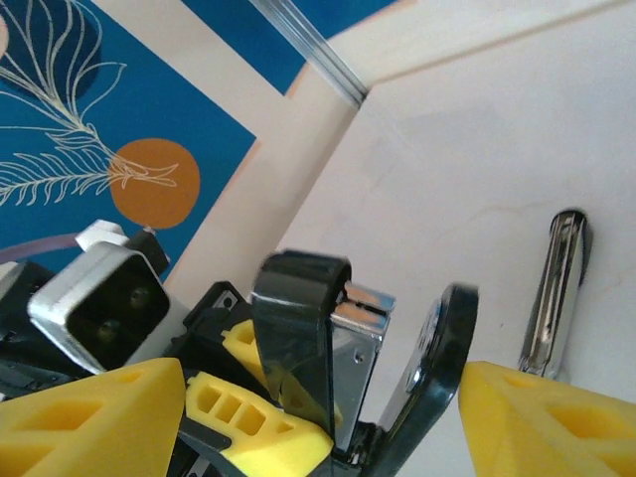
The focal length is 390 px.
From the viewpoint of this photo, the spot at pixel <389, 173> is 62.0 centimeters away.
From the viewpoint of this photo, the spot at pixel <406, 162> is 60.3 centimeters away.
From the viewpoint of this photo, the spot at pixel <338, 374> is 12.5 centimeters away.
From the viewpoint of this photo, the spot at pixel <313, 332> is 11.1 centimeters away.
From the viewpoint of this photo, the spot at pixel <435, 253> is 46.1 centimeters away.
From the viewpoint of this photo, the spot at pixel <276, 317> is 11.3 centimeters away.
